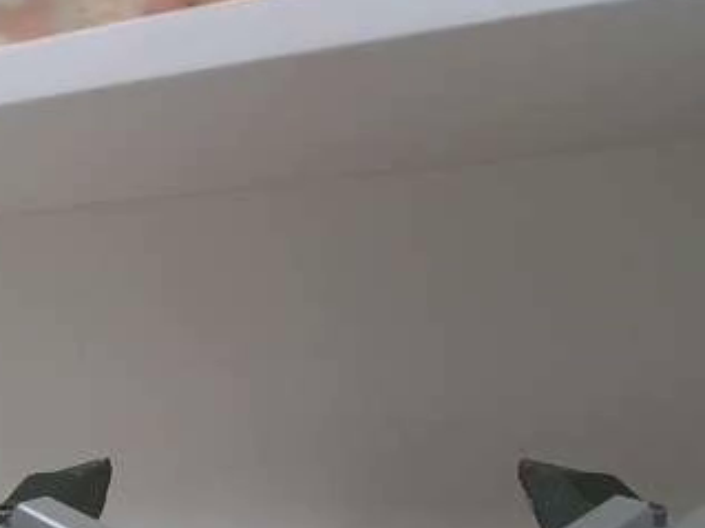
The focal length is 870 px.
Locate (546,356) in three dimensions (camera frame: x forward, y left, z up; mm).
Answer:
(440, -96, -46)

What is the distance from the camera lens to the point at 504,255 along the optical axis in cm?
44.7

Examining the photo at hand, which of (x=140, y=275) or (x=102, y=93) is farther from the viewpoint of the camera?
(x=140, y=275)

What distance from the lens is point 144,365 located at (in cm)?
50.3

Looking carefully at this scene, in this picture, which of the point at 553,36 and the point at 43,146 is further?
the point at 43,146

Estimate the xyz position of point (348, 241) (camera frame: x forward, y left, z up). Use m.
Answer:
(0.470, 0.003, 0.012)

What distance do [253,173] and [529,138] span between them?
134mm

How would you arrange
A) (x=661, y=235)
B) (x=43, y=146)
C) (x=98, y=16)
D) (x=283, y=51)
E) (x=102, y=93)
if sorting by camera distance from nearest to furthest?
(x=283, y=51) → (x=102, y=93) → (x=98, y=16) → (x=43, y=146) → (x=661, y=235)

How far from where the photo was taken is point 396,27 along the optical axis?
0.714 feet

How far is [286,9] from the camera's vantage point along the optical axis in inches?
8.88

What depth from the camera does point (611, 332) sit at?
432mm

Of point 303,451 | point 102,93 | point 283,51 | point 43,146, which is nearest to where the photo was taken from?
point 283,51

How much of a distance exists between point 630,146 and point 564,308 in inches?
3.28

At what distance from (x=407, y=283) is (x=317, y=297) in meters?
0.051

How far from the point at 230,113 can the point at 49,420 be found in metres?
0.312

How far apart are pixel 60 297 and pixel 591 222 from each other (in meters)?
0.310

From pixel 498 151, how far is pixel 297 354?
15.6cm

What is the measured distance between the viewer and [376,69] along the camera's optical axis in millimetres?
248

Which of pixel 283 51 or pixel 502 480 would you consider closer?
pixel 283 51

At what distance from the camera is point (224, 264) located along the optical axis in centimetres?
49.0

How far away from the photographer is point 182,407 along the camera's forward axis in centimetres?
49.6

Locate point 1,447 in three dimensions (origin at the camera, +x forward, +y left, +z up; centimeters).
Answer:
(53.2, 22.4, -11.7)

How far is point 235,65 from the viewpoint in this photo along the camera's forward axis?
231 millimetres
